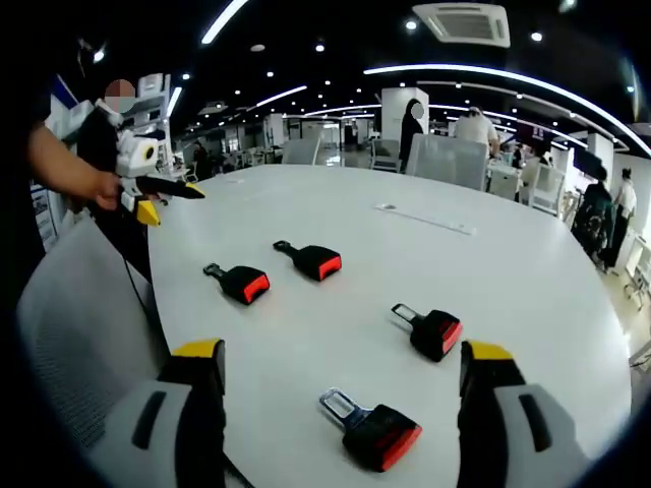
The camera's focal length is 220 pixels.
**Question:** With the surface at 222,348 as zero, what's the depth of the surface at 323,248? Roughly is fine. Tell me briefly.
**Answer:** Estimated 267 millimeters.

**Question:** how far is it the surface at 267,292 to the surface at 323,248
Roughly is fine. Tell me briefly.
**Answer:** approx 113 millimeters

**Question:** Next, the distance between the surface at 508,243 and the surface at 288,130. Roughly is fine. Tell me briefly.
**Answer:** Roughly 6995 millimeters in a straight line.

